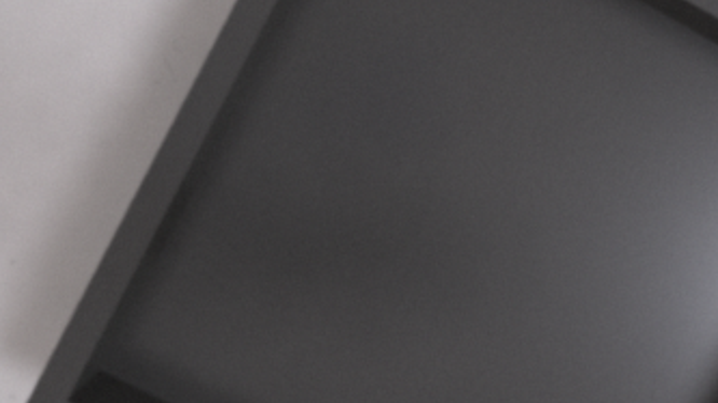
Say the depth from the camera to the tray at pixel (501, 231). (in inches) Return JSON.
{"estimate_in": 8.1}
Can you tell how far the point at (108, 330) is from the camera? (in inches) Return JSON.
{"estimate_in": 7.7}
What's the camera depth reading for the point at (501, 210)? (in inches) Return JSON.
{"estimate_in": 8.1}
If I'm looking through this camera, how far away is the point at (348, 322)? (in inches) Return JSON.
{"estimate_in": 8.2}
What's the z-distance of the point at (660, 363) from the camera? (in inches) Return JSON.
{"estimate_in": 8.2}
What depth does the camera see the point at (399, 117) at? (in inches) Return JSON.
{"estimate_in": 8.0}
